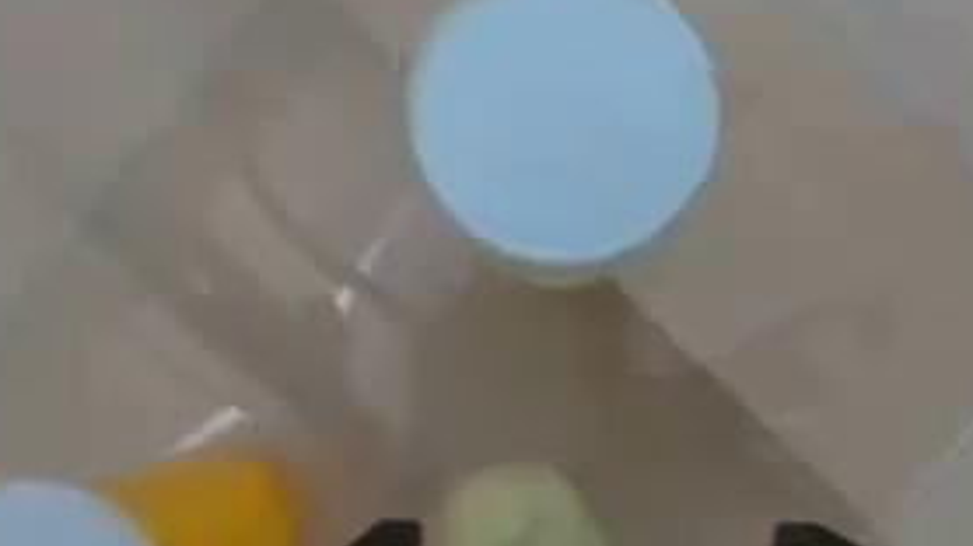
**Give me the width of the white cap located at 561,78, please. Report lengths in cm.**
2.6 centimetres

**Please tell me the depth of the white cap located at 561,78 as seen from the camera. Report lengths in cm.**
9.8 centimetres

